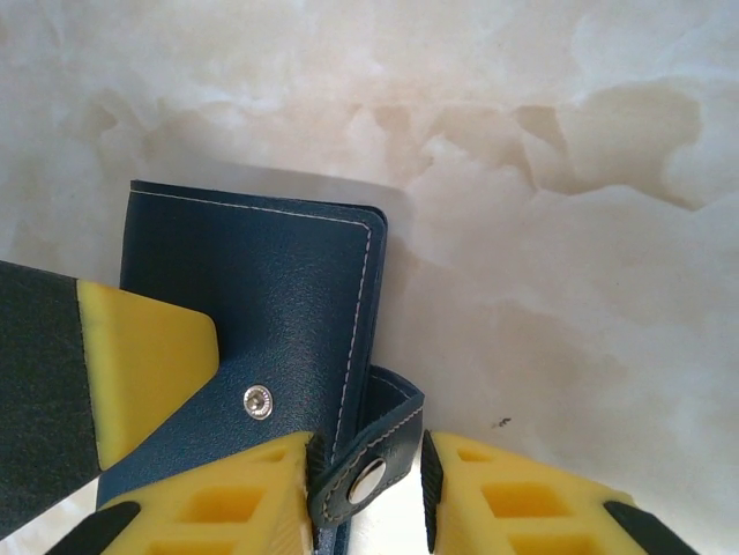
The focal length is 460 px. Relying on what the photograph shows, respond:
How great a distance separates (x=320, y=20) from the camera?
0.124 meters

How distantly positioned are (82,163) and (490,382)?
0.475ft

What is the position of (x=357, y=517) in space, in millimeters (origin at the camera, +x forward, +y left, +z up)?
(127, 3, -66)

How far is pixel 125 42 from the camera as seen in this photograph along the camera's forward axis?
5.60 inches

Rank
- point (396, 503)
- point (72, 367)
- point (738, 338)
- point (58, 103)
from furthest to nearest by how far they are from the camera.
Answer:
point (58, 103), point (396, 503), point (738, 338), point (72, 367)

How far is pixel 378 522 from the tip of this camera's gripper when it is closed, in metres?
0.044

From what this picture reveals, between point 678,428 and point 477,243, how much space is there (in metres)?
0.063

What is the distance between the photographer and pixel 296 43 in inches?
4.98

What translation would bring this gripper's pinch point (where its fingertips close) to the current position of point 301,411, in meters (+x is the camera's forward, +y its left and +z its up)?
(0.022, 0.018, 0.003)

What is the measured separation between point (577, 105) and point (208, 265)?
0.102 meters

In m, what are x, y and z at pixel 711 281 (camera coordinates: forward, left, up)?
(0.102, -0.077, 0.000)

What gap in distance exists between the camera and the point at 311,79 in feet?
0.413

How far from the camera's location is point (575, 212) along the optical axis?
0.109 m

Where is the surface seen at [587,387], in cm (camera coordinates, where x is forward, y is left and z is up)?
(11.0, -5.3, -2.6)

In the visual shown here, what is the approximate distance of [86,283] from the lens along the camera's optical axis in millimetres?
82

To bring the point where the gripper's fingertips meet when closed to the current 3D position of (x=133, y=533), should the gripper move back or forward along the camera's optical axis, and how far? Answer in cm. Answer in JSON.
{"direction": "back", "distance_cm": 3.7}

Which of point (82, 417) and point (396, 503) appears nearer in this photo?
point (82, 417)

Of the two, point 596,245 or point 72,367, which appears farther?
point 596,245

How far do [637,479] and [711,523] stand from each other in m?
0.017

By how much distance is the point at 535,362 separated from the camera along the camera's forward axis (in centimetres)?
11.3

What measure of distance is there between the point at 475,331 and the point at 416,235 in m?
0.029

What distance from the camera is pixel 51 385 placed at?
0.078m

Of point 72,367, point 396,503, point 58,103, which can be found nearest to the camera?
point 72,367

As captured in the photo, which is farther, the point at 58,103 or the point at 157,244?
the point at 58,103

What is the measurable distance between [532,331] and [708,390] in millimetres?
40

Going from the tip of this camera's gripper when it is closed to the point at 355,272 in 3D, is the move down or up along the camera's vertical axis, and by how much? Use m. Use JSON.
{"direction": "up", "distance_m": 0.038}

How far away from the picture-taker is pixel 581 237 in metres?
0.109
